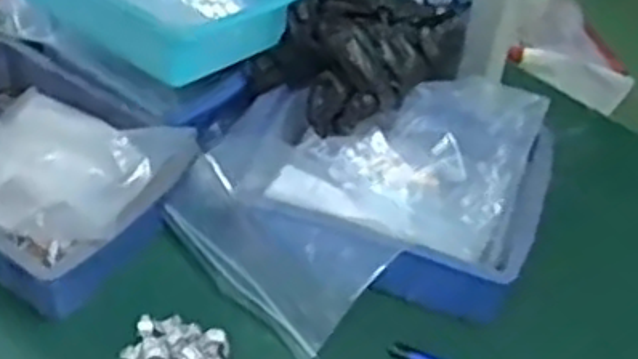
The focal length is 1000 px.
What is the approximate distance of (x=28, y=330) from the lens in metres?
0.761

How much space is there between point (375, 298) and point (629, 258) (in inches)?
11.40

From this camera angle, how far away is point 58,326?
764mm

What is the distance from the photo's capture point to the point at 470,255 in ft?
2.575

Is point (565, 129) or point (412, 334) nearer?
point (412, 334)

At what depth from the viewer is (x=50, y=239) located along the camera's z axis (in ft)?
2.547

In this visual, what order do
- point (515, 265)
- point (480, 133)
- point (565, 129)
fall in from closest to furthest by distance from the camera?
point (515, 265) < point (480, 133) < point (565, 129)

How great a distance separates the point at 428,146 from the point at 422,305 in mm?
149

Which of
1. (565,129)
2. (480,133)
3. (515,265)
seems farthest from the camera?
(565,129)

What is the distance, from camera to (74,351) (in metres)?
0.750

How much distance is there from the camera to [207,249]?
2.612ft

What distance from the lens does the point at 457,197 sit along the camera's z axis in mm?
876

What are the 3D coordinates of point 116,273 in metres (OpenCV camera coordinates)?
(-0.161, 0.074, 0.789)

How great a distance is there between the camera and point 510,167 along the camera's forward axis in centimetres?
82.9

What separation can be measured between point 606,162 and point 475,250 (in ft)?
0.741

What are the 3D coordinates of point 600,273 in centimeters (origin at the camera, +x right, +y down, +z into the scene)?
(26.7, 8.9, 96.7)

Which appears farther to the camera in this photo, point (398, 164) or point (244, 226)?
point (398, 164)

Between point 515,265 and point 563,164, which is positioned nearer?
point 515,265

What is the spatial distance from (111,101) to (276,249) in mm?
212

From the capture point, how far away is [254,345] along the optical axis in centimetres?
77.0

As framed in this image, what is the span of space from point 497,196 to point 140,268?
11.55 inches

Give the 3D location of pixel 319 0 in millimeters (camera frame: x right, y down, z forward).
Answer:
(1, -153, 852)

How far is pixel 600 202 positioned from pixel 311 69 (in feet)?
1.003
